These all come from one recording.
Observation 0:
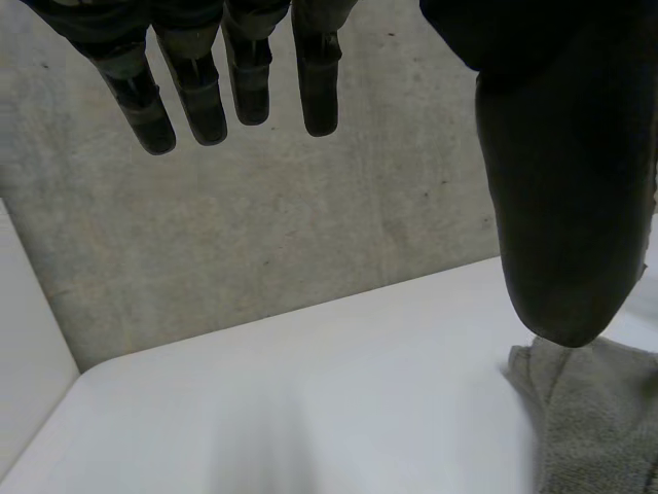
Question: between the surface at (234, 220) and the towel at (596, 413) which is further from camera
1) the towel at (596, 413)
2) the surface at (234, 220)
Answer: 2)

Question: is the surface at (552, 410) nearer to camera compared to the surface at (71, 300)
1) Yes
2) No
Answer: 1)

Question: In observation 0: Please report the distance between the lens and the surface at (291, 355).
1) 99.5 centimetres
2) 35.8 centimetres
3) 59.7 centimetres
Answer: 3)

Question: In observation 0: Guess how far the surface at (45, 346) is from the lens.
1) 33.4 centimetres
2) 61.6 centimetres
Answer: 2)

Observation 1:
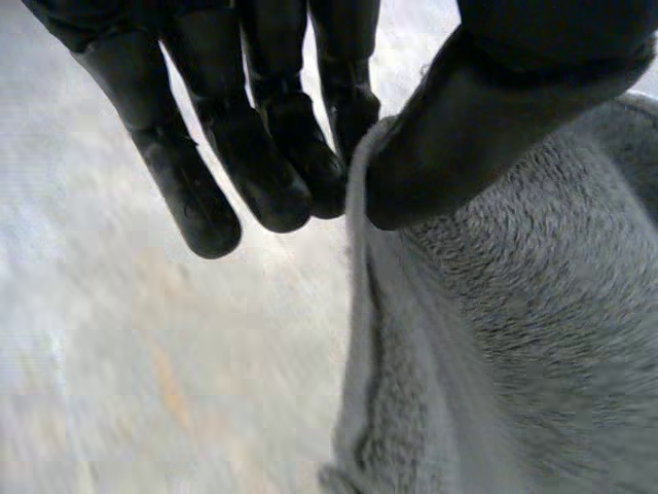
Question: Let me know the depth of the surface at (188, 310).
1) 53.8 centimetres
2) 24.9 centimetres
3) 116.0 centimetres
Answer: 1)

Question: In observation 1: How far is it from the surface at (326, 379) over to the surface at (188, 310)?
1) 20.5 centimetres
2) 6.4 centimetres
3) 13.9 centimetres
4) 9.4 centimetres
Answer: 1)

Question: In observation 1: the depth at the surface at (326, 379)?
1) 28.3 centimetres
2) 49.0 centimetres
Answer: 2)

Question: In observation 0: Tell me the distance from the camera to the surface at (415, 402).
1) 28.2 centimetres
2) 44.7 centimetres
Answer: 2)

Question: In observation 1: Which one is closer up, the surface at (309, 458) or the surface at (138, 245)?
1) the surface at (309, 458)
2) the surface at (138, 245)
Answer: 1)

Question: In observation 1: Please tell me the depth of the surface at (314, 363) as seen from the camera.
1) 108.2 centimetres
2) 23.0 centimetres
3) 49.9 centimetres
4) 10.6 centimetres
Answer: 3)

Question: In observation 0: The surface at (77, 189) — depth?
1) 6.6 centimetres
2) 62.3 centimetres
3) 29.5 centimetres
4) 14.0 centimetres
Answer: 2)

